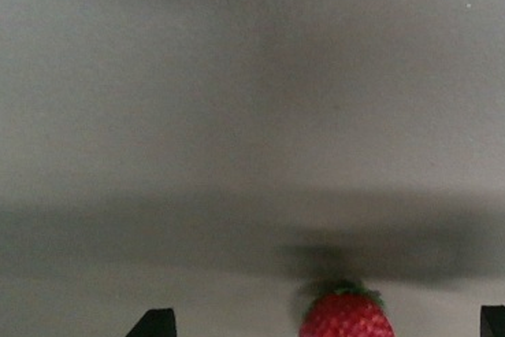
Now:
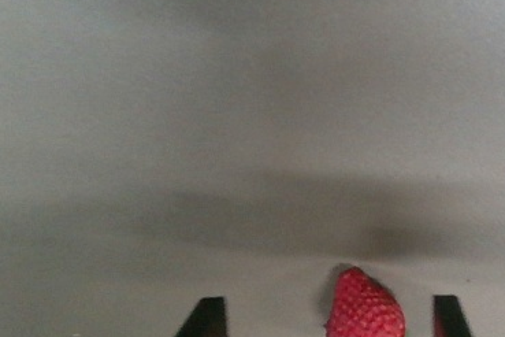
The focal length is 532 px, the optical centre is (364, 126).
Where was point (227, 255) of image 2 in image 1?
[10, 82]
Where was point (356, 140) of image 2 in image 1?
out of view
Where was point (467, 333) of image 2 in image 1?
on the gripper
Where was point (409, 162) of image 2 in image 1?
out of view
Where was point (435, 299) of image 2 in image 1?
on the gripper
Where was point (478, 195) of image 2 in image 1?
out of view
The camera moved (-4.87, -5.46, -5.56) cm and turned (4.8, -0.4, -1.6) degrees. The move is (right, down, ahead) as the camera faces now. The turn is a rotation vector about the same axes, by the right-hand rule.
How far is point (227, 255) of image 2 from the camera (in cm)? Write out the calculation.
In image 1: (10, 82)
Lens distortion: too large to triangulate
Depth: about 21.3 cm
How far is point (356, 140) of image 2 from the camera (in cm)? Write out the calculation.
In image 1: out of view, so can't triangulate
Depth: about 19.3 cm
